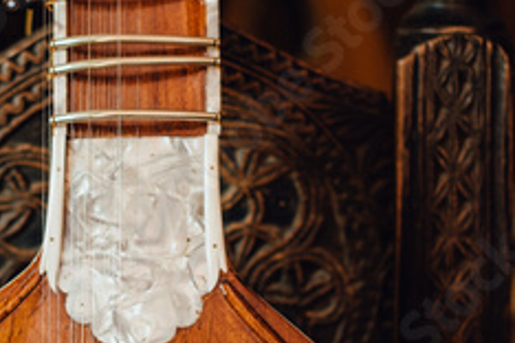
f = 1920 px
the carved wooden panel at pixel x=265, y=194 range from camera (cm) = 127.0
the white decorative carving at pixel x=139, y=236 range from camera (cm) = 106.3
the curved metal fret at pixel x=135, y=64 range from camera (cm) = 107.6
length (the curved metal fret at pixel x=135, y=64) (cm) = 9.3
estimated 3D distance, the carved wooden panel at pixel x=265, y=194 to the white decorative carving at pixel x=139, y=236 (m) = 0.225
